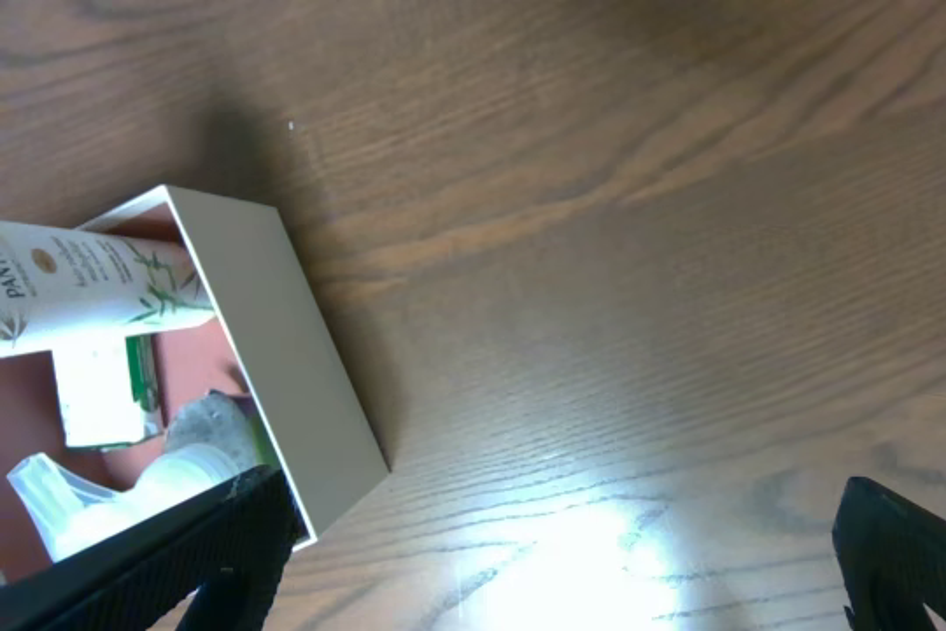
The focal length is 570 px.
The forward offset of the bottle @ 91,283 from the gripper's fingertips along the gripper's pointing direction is 16.3 centimetres.
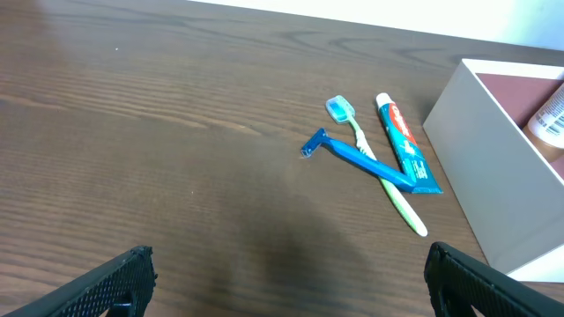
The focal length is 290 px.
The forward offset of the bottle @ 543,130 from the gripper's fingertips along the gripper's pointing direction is 22.1 centimetres.
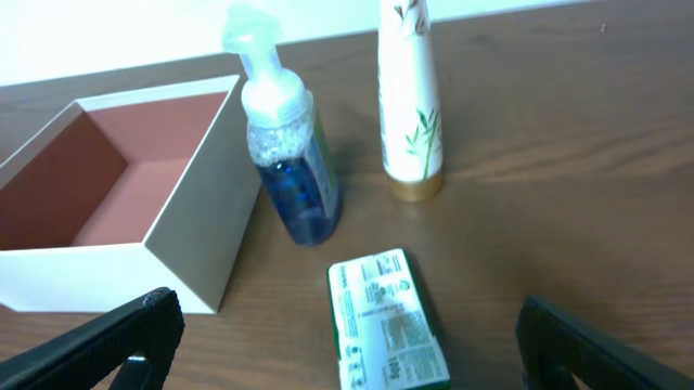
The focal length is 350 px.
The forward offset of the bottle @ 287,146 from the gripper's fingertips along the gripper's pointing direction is 14.5 centimetres.
